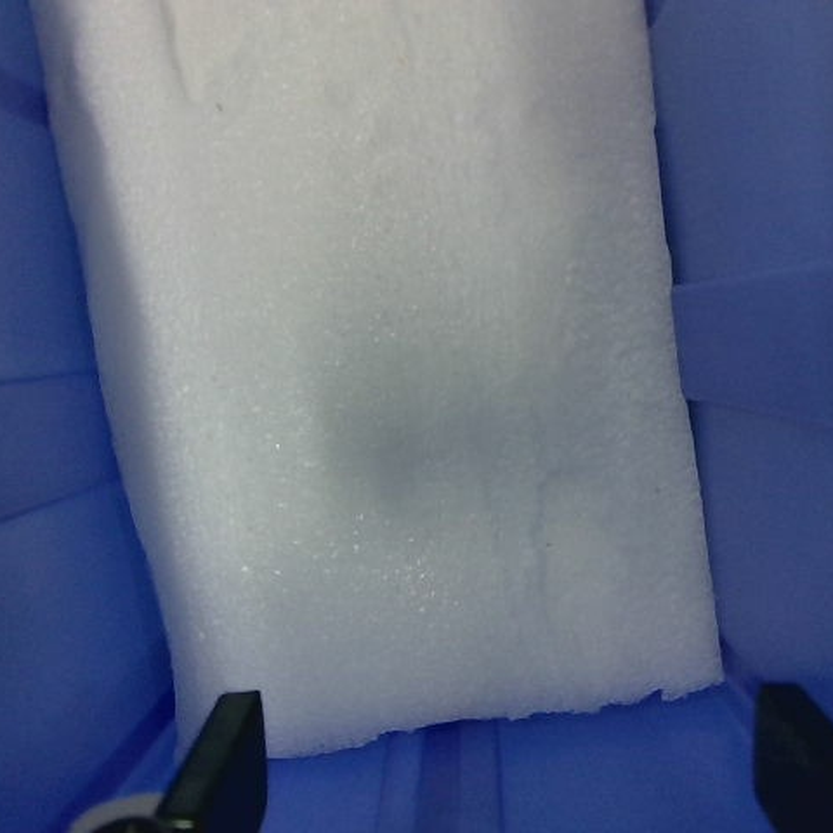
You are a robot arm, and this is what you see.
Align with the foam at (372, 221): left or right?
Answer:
Left.
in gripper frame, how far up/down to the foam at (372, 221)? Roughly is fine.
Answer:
11 cm up.
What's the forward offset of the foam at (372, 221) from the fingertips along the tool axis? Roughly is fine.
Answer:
8 cm.
